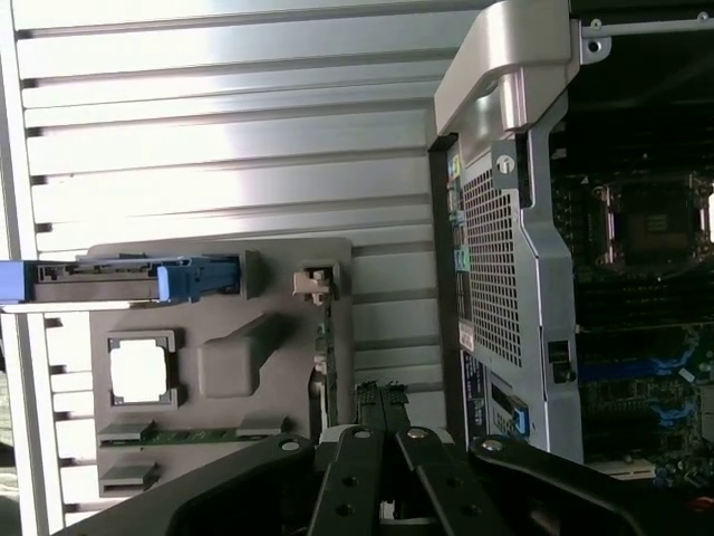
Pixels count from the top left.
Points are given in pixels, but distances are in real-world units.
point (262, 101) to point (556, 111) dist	9.4 in.
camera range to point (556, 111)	8.5 in.
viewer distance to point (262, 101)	14.3 in.
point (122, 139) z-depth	14.4 in.
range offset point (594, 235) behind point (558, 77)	5.8 in.
